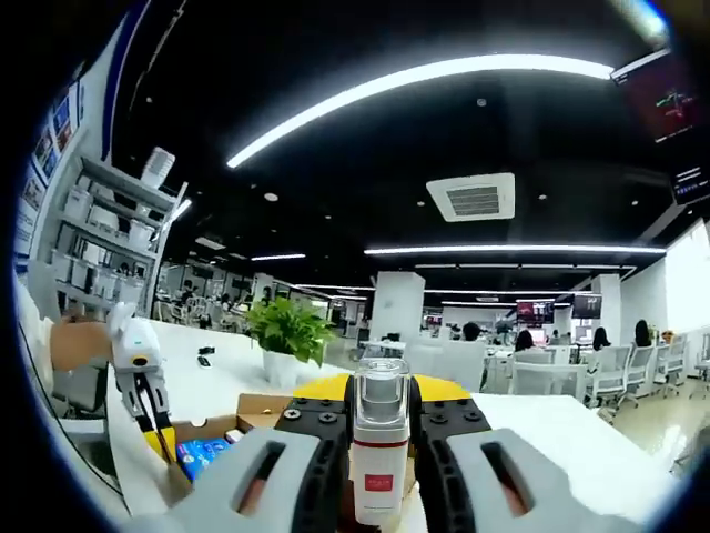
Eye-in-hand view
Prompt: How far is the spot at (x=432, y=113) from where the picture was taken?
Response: 1658mm

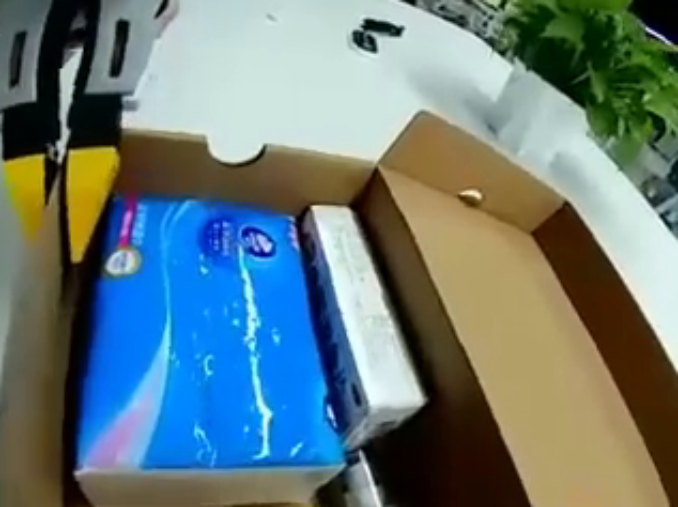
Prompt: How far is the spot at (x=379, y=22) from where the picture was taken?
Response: 908mm

